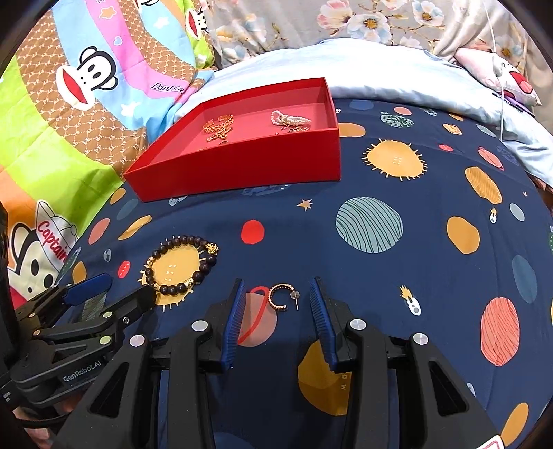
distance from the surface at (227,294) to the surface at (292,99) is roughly 33.8 cm
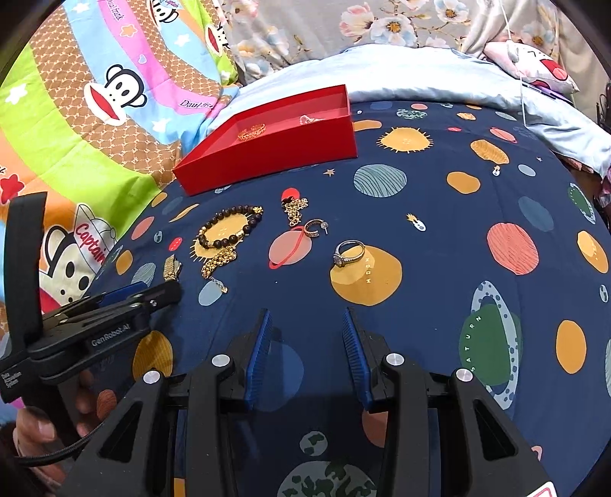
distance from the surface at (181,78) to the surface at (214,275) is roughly 78.6 cm
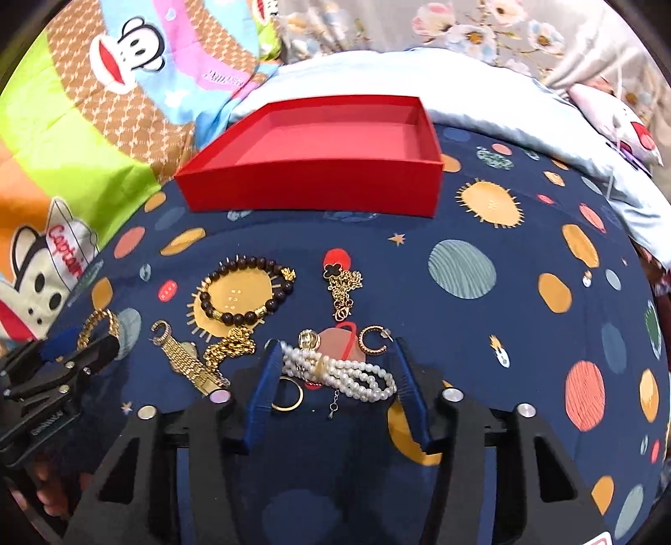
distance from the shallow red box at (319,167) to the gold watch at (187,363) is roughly 16.1 cm
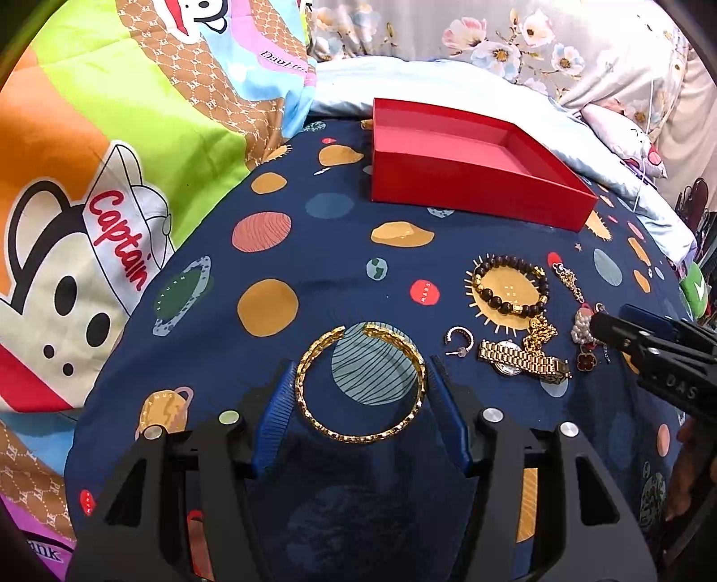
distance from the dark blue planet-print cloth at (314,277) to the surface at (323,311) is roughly 2.6 cm
